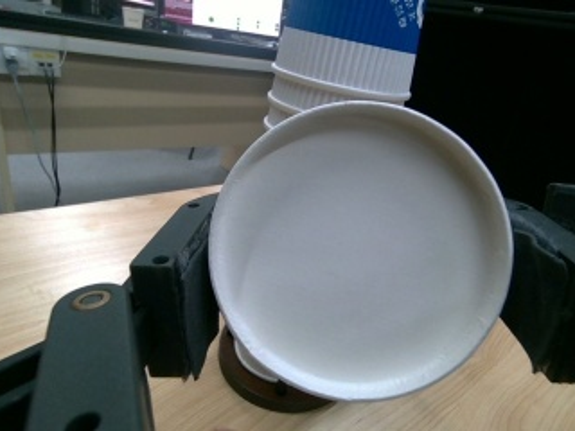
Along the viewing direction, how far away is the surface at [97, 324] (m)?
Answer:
The camera is 0.063 metres from the surface at [97, 324].
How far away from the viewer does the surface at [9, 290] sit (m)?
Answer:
That's 0.334 metres.
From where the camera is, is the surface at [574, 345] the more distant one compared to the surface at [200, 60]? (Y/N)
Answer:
N
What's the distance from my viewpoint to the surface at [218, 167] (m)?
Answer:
About 2.464 metres.
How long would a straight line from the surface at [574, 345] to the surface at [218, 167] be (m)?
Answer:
It's about 2.464 metres.
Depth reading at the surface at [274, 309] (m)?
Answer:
About 0.088 metres.
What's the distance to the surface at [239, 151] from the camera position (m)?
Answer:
Its depth is about 2.262 metres.
